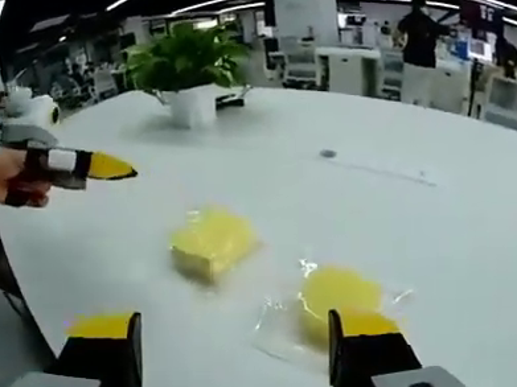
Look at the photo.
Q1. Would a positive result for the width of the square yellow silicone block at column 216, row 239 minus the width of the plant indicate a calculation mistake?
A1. yes

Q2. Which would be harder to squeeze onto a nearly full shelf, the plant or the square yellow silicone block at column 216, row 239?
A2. the plant

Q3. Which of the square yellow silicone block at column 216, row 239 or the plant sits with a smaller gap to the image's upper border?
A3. the plant

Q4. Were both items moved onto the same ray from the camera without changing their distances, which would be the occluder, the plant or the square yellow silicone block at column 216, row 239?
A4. the square yellow silicone block

